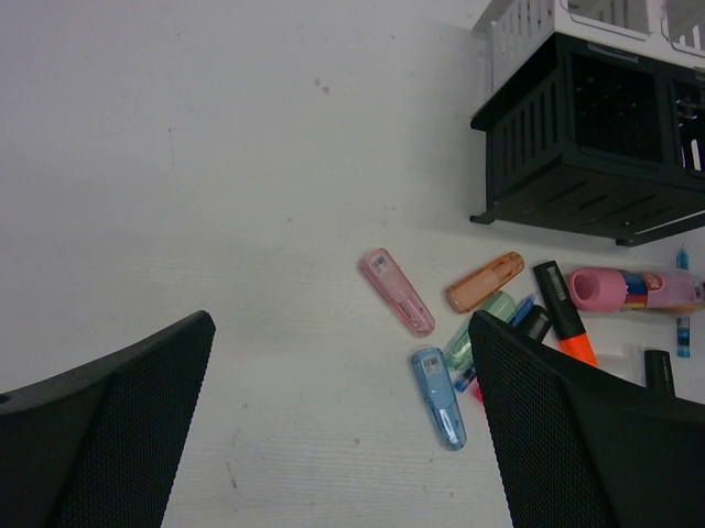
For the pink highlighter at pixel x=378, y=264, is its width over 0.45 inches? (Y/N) Y.
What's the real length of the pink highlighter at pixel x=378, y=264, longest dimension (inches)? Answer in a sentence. It measures roughly 3.4 inches.
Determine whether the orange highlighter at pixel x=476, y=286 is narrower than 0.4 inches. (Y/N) N.
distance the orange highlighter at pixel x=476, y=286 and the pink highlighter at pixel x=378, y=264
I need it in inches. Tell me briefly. approx 3.6 inches
